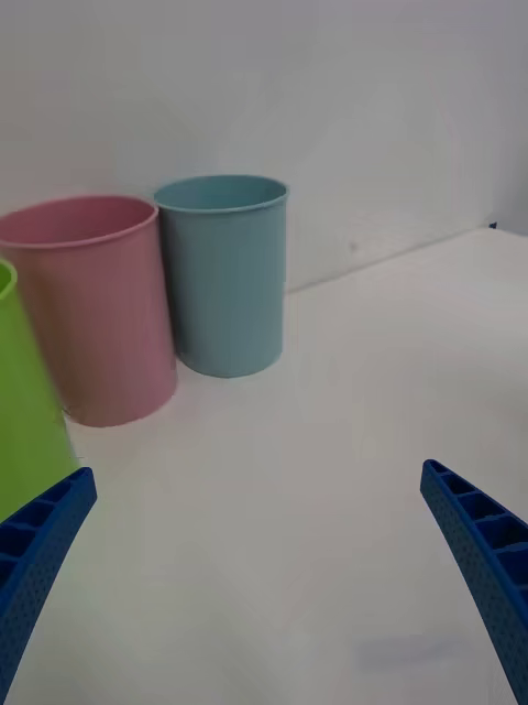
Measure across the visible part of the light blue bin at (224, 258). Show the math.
Physical span ≈ 26.5 cm
Edges: (221, 175), (221, 376)
Span in pixels = 376 - 175 = 201 px
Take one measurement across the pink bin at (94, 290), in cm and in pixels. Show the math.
Physical span ≈ 26.5 cm
Edges: (75, 199), (101, 425)
Span in pixels = sqrt((101 - 75)^2 + (425 - 199)^2) = 227 px
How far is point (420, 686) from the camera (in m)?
0.277
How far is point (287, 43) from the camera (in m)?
0.557
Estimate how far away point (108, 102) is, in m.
0.482
